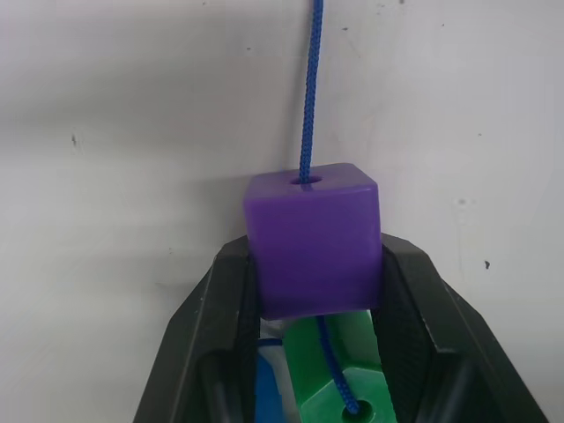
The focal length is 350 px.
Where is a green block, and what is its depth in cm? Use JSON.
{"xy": [351, 332], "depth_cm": 9.4}
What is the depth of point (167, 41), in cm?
8.6
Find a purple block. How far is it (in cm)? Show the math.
Pixel: (314, 233)
Endpoints: (250, 248), (380, 233)
Size in the image = √((380 - 250)² + (248 - 233)²) = 131 px
Real size ≈ 2.8 cm
Depth = focal length × real size / size in the image = 350 × 2.8 / 131 = 7.5 cm
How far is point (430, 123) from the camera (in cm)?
9.3
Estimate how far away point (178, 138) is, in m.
0.094
